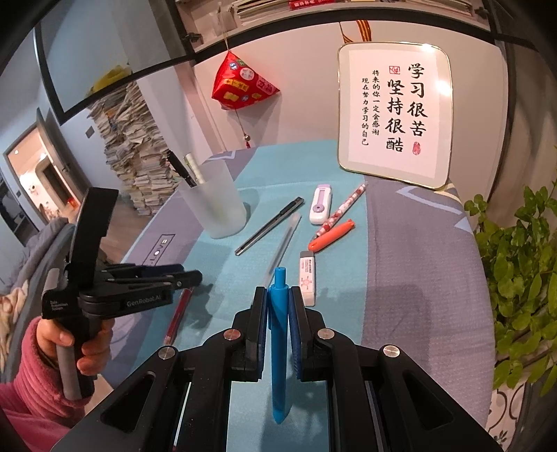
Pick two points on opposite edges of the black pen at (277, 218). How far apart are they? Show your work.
Physical size: about 12.6 cm
Opposite edges: (235, 254), (302, 198)
Apparent size = sqrt((302 - 235)^2 + (254 - 198)^2) = 87 px
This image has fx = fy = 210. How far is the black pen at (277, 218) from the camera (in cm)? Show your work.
Depth = focal length * physical size / apparent size = 210 * 12.6 / 87 = 30.4 cm
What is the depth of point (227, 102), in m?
0.514
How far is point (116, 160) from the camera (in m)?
1.140
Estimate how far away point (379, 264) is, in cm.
21.5
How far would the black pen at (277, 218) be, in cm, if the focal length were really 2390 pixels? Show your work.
Depth = focal length * physical size / apparent size = 2390 * 12.6 / 87 = 346.1 cm
